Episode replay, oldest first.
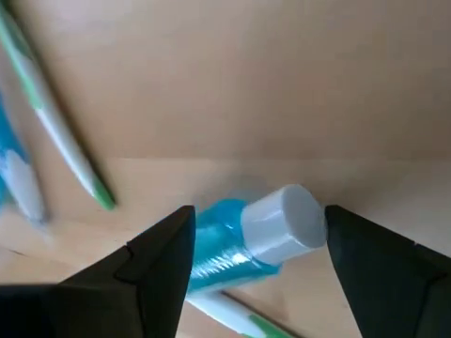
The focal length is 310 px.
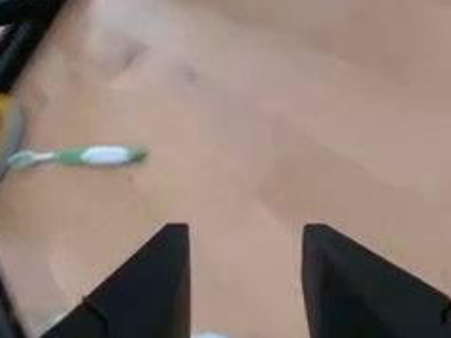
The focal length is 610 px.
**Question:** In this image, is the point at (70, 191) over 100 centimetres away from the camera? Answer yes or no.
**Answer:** no

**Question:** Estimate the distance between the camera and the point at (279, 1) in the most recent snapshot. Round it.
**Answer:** About 41 centimetres from the camera.

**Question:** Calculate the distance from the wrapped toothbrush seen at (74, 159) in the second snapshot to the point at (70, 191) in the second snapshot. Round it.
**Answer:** Approximately 3 centimetres.

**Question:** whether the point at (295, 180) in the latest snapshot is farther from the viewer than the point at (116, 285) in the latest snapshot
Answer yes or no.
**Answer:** yes

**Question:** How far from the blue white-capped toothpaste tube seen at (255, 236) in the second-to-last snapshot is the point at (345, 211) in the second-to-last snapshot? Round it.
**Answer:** Approximately 3 centimetres.

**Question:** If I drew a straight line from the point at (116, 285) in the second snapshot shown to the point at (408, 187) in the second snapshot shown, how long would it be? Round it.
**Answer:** roughly 24 centimetres

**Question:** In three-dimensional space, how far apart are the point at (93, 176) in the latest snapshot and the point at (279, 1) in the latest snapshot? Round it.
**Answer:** approx 20 centimetres

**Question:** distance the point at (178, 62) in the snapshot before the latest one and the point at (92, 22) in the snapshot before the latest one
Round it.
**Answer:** Close to 4 centimetres.

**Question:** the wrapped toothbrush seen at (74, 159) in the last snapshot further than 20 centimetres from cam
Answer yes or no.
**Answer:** yes

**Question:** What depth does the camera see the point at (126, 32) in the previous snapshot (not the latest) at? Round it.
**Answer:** That's 10 centimetres.

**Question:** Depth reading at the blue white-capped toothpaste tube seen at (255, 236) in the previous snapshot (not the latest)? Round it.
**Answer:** About 10 centimetres from the camera.

